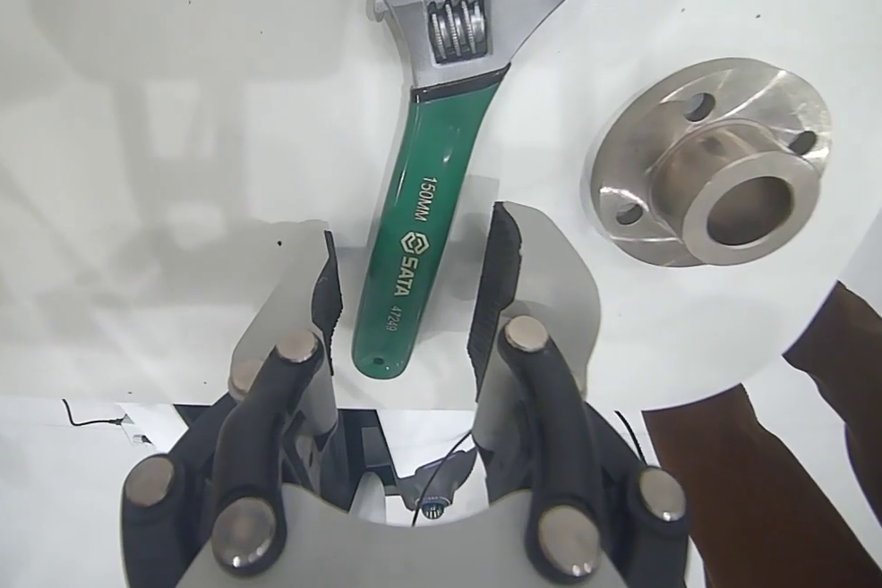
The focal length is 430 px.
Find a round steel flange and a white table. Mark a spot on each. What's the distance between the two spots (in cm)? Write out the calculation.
Round steel flange: pixel (766, 94), depth ≈ 9.0 cm
White table: pixel (126, 52), depth ≈ 10.2 cm
Gap in the image plane ≈ 14.9 cm
Depth gap = 10.2 - 9.0 = 1.2 cm
Distance = sqrt(gap in the image plane^2 + depth gap^2) = sqrt(14.9^2 + 1.2^2) = 14.9 cm
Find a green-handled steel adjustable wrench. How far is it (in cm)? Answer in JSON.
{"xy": [449, 99], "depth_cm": 9.6}
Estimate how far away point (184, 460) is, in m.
0.073
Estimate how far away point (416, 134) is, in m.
0.101
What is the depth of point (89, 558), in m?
1.940
